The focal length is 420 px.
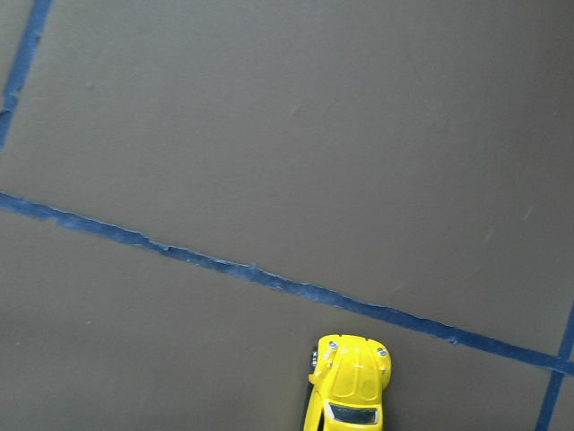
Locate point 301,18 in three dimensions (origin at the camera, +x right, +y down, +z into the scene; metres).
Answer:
(0.009, -0.128, 0.268)

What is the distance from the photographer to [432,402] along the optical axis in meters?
0.280

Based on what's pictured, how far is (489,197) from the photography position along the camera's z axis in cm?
28.4

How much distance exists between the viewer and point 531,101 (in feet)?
0.941

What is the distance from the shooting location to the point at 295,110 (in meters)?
0.268

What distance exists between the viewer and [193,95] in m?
0.260

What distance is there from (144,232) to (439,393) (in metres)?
0.220

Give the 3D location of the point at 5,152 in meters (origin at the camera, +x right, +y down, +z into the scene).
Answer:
(-0.168, -0.039, 0.248)

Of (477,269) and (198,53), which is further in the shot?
(477,269)

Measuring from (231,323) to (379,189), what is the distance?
129 mm

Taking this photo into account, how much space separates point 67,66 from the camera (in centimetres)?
25.1

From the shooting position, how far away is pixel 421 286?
27.9 centimetres

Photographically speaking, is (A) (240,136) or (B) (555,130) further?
(B) (555,130)

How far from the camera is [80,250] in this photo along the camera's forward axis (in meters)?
0.253

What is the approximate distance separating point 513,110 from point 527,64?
3.4 cm

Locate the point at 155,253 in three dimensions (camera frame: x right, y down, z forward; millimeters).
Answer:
(-82, 22, 258)

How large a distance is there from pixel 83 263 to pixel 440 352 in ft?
0.777

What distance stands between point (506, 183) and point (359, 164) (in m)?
0.104

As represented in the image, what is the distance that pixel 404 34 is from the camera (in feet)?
0.906

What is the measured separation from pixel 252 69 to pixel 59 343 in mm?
206

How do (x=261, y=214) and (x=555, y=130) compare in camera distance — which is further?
(x=555, y=130)
